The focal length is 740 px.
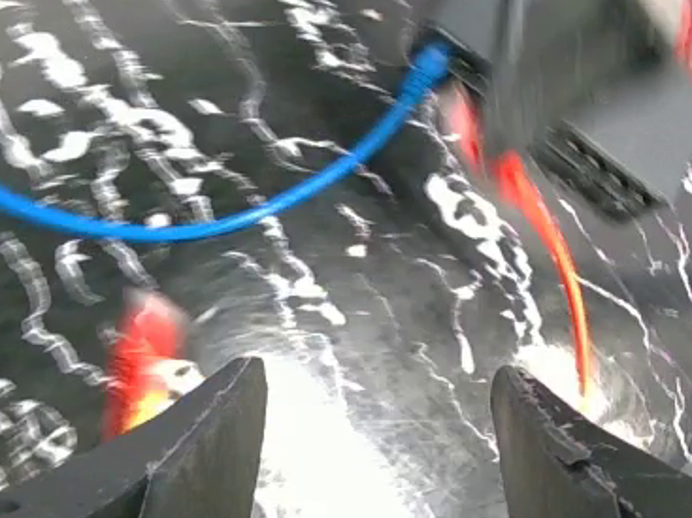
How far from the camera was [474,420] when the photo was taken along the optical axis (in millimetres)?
345

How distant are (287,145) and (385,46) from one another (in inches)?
3.10

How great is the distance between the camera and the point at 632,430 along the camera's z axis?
0.37 meters

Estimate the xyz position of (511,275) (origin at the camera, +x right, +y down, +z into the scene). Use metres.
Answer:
(0.085, 0.009, 0.370)

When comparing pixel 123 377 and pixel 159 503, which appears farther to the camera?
pixel 123 377

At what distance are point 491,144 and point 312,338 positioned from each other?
4.61 inches

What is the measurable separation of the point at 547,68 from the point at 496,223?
121 millimetres

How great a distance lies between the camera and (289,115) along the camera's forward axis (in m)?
0.35

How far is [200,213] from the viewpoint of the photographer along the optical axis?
1.086ft

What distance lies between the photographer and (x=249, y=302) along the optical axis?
1.077 ft

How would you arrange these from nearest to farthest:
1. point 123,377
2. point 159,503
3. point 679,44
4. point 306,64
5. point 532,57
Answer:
point 159,503 → point 679,44 → point 532,57 → point 123,377 → point 306,64

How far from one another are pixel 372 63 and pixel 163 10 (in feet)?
0.34

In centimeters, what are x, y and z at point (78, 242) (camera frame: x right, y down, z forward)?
(-11.1, -0.7, 31.3)

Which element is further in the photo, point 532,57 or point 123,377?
point 123,377

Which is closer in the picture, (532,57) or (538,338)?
(532,57)

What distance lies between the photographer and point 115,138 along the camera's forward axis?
0.33m

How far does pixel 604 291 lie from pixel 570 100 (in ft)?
0.48

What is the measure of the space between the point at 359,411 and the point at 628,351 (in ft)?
0.51

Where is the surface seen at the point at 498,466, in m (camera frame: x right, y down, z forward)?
(0.073, 0.099, 0.344)

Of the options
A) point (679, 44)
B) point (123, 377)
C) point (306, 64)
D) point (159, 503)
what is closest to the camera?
point (159, 503)

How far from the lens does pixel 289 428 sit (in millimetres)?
320

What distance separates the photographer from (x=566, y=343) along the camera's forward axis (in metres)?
0.37

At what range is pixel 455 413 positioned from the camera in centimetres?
34.4
